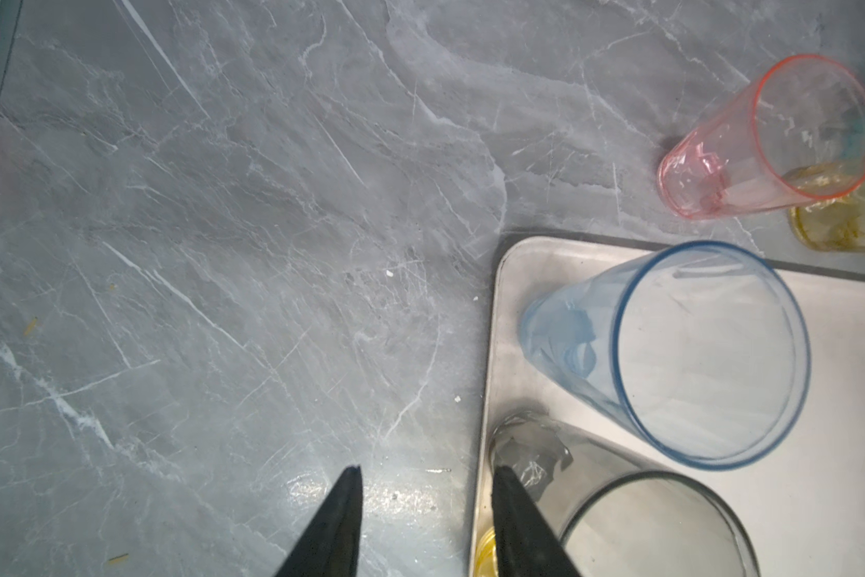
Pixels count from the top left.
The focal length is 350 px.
L/R of the tray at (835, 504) w.r.t. gripper: right
EE-frame vertical error the tray (centimetres): down 18.8
camera depth of the tray (centimetres): 28.6
